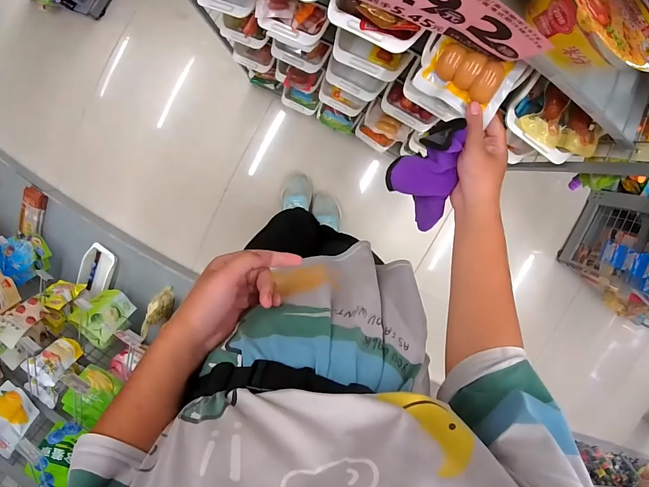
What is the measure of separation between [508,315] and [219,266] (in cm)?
32.2

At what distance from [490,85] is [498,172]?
11.3 cm

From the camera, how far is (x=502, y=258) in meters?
0.385

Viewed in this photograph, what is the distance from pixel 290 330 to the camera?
0.362m

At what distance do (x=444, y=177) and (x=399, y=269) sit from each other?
16.3 centimetres

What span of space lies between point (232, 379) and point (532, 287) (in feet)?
5.599

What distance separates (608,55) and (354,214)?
3.858ft

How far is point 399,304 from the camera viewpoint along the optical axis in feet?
1.479

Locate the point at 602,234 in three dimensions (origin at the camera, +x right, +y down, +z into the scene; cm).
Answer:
(120.5, -6.0, 125.5)

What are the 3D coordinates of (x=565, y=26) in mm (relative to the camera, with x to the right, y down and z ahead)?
(214, -211, 241)

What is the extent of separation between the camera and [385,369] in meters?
0.348

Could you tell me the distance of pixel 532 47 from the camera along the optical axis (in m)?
0.278

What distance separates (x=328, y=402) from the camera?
268 millimetres

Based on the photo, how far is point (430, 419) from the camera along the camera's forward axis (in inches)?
10.55

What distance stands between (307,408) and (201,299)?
157 millimetres

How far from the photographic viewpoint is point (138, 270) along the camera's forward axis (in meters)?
1.284

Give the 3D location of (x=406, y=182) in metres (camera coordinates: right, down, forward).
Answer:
(0.103, -0.079, 0.451)

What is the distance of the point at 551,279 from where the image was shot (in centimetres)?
149.1
